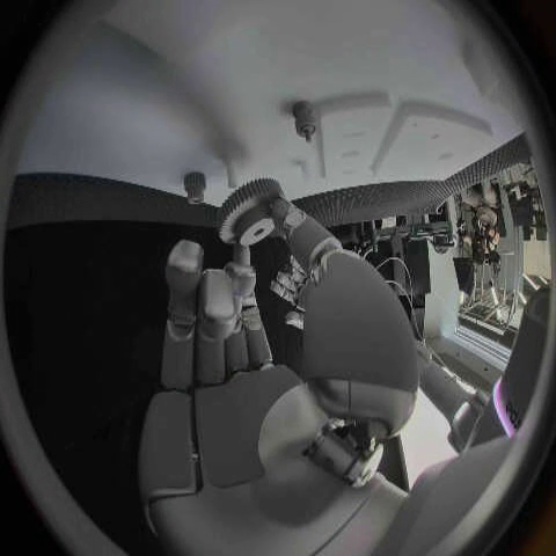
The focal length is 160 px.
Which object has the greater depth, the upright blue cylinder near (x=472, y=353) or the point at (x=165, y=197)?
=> Not in the image
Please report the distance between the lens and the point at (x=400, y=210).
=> ~36.7 cm
